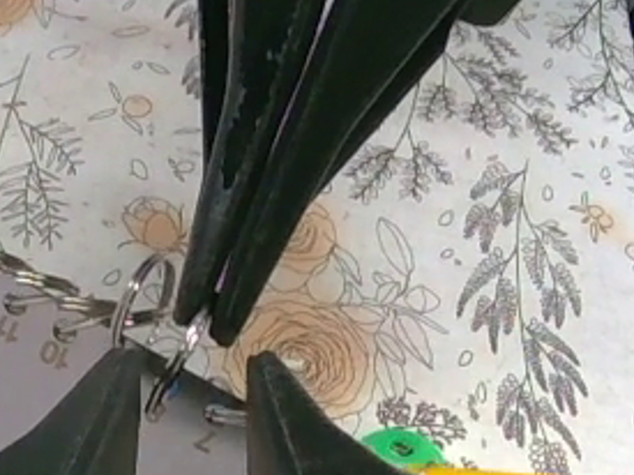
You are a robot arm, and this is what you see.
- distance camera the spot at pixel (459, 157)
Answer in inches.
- approx. 11.5 inches
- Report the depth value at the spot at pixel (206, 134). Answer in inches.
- approx. 6.3 inches
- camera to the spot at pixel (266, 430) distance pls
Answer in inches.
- approx. 4.3 inches
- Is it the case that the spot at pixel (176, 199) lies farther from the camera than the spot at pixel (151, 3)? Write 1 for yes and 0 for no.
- 0
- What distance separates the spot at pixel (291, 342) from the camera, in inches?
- approx. 9.4 inches
